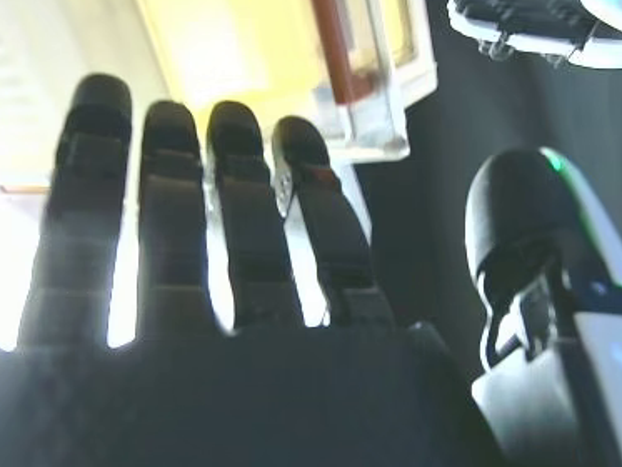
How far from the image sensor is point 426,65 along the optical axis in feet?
1.242

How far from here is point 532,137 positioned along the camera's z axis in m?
0.768

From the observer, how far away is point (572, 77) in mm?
710

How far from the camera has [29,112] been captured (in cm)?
24.2

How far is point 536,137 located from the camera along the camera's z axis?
76.7 centimetres

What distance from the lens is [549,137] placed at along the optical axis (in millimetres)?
758
